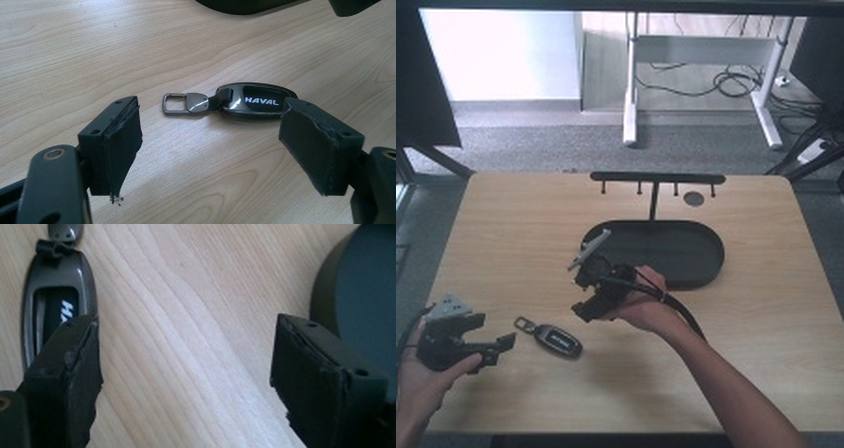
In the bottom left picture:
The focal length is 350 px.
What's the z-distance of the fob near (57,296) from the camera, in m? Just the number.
0.182
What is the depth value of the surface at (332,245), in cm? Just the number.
22.7
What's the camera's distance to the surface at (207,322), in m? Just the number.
0.206
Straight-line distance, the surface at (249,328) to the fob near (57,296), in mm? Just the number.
111
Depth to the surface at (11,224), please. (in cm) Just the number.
20.1
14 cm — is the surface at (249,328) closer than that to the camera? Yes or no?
No.
